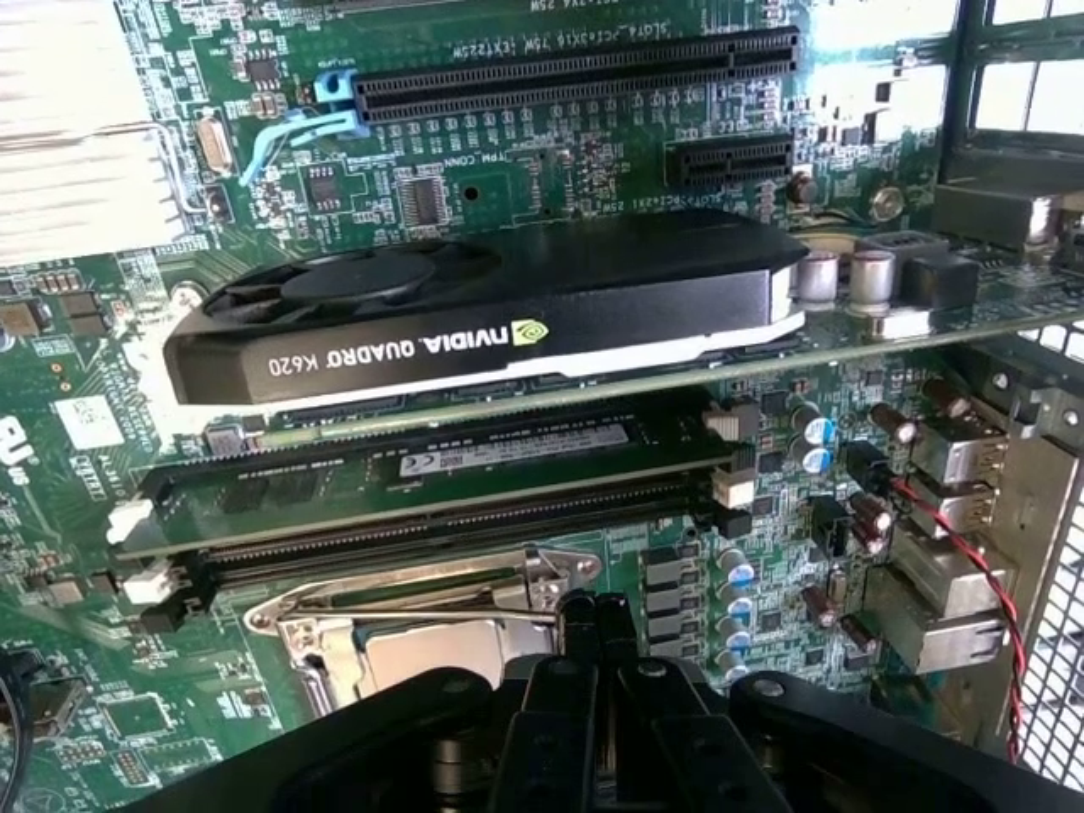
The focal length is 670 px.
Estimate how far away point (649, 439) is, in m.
0.155
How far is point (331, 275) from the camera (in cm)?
11.0
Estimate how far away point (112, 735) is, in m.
0.200
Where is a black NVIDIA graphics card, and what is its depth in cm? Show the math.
Position in the image: (581, 297)
Edges: (167, 344), (788, 275)
Size in pixels = √((788 - 167)² + (344 - 275)²) = 625 px
Real size ≈ 8.4 cm
Depth = focal length × real size / size in pixels = 670 × 8.4 / 625 = 9.0 cm
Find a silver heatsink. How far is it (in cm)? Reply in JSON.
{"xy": [85, 178], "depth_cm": 12.6}
